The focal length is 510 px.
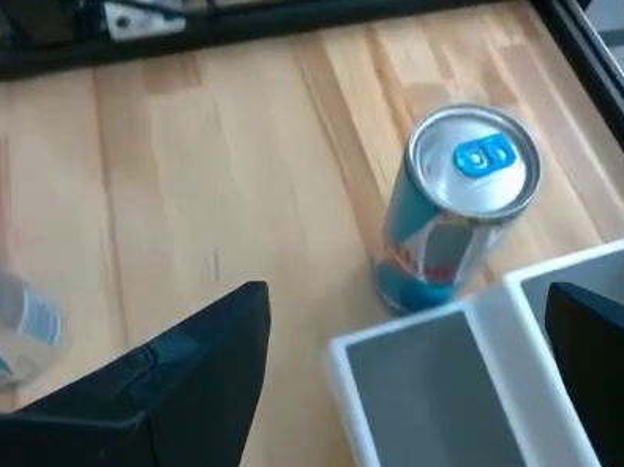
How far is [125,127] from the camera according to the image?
1.162 feet

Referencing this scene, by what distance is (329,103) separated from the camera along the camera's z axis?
36.4cm

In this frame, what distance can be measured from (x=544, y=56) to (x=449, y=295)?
0.242 metres

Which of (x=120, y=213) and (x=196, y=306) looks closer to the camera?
(x=196, y=306)

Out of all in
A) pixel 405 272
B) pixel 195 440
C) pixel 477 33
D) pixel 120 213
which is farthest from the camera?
pixel 477 33

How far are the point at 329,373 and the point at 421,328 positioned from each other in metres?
0.060

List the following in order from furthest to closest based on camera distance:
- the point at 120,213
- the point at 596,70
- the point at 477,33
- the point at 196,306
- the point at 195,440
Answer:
the point at 477,33, the point at 596,70, the point at 120,213, the point at 196,306, the point at 195,440

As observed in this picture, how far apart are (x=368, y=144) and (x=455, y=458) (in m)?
0.203

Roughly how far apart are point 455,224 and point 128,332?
0.196 m

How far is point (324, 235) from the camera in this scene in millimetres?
320

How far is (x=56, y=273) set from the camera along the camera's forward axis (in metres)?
0.312

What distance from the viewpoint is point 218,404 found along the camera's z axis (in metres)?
0.081

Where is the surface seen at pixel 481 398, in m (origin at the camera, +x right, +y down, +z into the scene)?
(0.082, 0.080, 0.243)

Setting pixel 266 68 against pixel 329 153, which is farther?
pixel 266 68

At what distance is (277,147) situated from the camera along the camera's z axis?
1.142 ft

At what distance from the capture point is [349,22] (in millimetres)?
394

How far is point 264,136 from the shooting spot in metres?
0.352

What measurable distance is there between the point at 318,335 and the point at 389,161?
12.6 centimetres

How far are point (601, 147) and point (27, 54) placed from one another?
0.397m

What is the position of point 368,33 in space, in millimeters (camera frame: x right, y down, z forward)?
(45, -154, 392)

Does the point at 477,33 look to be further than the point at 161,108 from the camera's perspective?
Yes

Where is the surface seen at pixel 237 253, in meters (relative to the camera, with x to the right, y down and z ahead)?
(-0.043, 0.012, 0.316)

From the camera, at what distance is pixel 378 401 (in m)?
0.243
